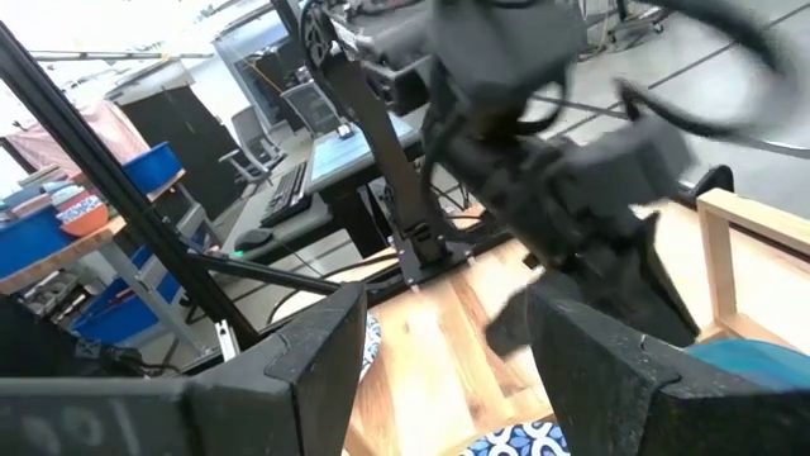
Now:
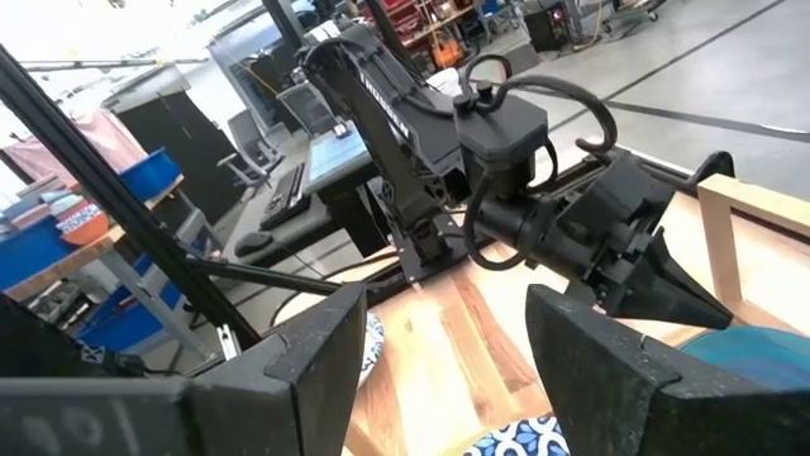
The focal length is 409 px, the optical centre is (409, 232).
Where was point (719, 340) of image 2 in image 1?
[711, 351]
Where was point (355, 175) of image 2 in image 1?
[357, 176]
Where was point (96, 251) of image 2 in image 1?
[95, 242]
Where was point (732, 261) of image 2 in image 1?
[728, 274]
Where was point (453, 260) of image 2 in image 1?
[452, 264]
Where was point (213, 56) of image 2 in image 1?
[218, 52]
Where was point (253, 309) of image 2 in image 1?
[251, 305]
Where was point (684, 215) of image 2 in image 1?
[683, 228]
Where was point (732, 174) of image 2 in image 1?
[731, 188]
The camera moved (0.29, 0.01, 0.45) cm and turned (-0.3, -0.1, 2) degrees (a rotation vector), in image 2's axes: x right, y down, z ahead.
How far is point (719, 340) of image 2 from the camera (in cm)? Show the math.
Same point in image 1: (711, 351)
Lens distortion: small
Without the rotation = (711, 351) rotated by (0.3, 0.1, -2) degrees = (716, 338)
Disparity in x = 716 - 719 = -3 px, too small to triangulate
Depth by eye ≈ 35.2 cm
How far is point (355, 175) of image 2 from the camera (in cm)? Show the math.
Same point in image 1: (357, 176)
Lens distortion: small
Without the rotation = (357, 176) rotated by (0.3, 0.1, -2) degrees = (356, 176)
Disparity in x = 356 - 355 = 1 px, too small to triangulate
Depth by eye ≈ 101.7 cm
